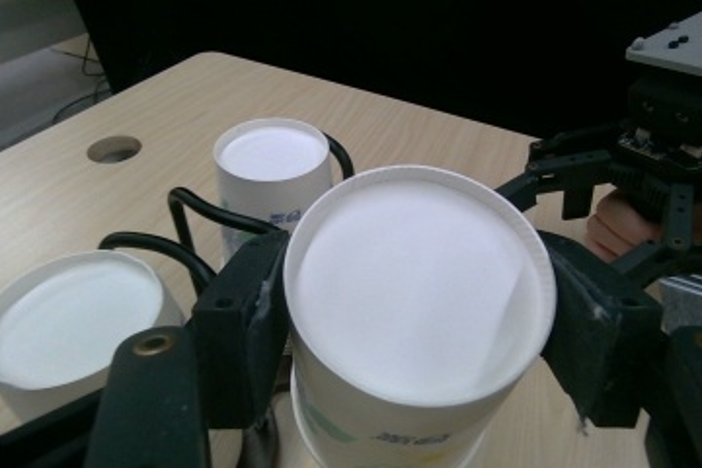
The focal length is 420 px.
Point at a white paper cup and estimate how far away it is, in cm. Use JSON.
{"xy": [420, 281], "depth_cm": 8.3}
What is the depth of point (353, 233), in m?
0.087
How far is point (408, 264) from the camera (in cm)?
8.5
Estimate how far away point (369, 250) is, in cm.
8.6
